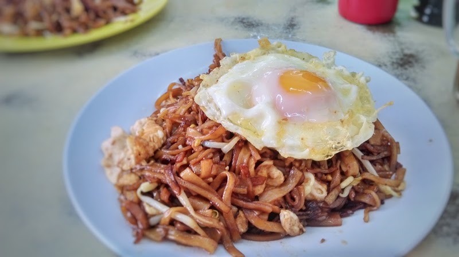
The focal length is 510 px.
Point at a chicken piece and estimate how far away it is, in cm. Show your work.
Position in the image: (131, 147)
Endpoints: (104, 167), (159, 125)
Span in pixels = √((159 - 104)² + (167 - 125)²) = 69 px
Real span ≈ 4.0 cm
Distance from the camera = focal length × real span / span in pixels = 510 × 4.0 / 69 = 29.6 cm
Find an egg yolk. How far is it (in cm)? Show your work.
Position in the image: (302, 82)
Endpoints: (279, 78), (329, 86)
Span in pixels = √((329 - 279)² + (86 - 78)²) = 51 px
Real span ≈ 3.3 cm
Distance from the camera = focal length × real span / span in pixels = 510 × 3.3 / 51 = 33.0 cm
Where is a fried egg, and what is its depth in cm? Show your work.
Position in the image: (289, 101)
Endpoints: (201, 84), (375, 120)
Span in pixels = √((375 - 201)² + (120 - 84)²) = 178 px
Real span ≈ 11.3 cm
Distance from the camera = focal length × real span / span in pixels = 510 × 11.3 / 178 = 32.4 cm
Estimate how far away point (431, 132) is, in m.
0.335
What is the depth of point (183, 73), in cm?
36.1
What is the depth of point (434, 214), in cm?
28.7
